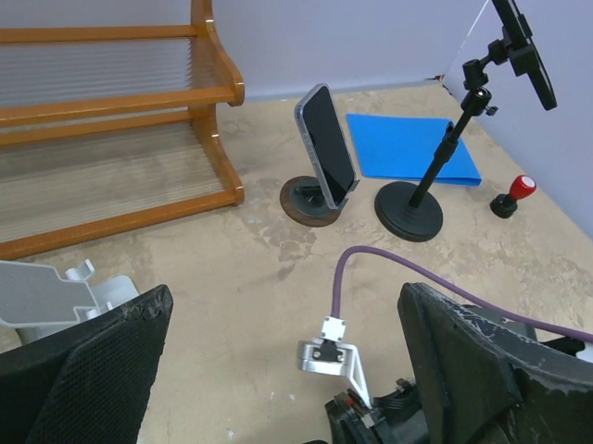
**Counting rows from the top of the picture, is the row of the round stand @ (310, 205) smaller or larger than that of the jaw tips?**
Smaller.

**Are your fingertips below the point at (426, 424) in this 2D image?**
No.

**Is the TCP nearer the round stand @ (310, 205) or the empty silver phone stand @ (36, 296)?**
The empty silver phone stand.

